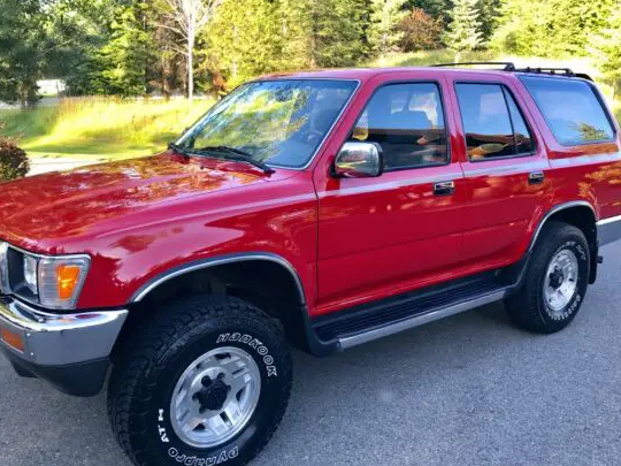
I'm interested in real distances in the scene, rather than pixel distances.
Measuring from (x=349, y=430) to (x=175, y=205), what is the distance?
1642 mm

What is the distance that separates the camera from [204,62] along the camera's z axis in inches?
1554

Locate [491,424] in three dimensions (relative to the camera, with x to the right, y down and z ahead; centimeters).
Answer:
(105, 111, 358)

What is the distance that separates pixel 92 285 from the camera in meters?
2.59

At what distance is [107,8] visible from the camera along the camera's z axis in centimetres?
935

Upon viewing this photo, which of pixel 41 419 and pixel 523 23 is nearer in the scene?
pixel 41 419

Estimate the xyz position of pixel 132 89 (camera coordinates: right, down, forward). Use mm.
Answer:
(-12052, -9752, 40834)

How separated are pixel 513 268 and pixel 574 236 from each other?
67 cm

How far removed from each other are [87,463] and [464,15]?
52711 millimetres

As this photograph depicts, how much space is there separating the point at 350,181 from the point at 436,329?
210 centimetres

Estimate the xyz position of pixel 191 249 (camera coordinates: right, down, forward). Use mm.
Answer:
(-552, 74, 2807)

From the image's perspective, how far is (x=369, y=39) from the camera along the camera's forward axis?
152 ft

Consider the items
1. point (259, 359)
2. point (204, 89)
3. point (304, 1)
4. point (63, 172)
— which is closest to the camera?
point (259, 359)

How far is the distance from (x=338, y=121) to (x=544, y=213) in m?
2.02

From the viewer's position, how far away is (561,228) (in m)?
4.81

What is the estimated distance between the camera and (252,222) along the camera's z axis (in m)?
3.02

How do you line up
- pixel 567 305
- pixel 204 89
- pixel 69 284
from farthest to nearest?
pixel 204 89, pixel 567 305, pixel 69 284

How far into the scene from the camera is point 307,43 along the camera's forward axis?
124 ft

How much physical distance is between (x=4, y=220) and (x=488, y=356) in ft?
11.1

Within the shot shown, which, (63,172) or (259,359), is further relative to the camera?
(63,172)

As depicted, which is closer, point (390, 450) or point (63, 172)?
point (390, 450)

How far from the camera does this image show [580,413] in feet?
12.2

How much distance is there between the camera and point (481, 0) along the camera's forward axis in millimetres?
59029
